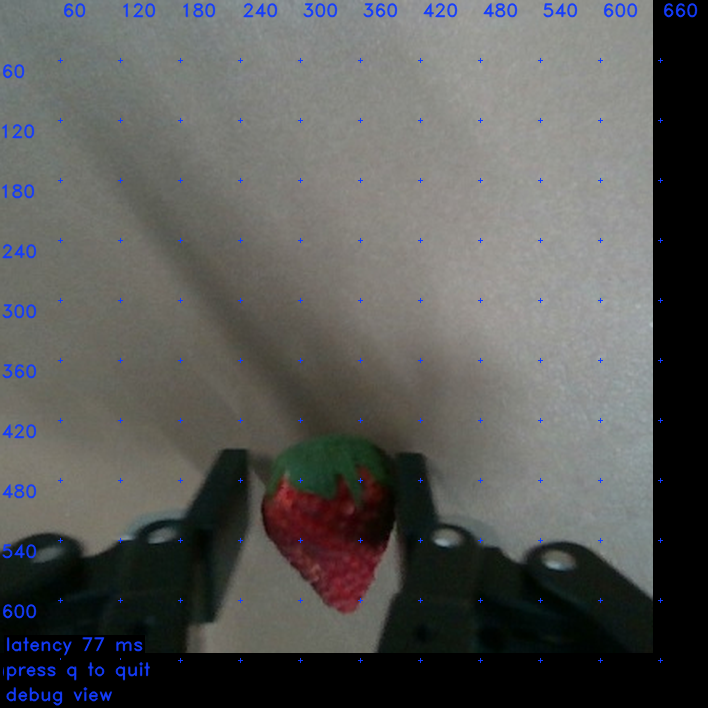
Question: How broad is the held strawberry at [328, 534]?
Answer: 0.031 m

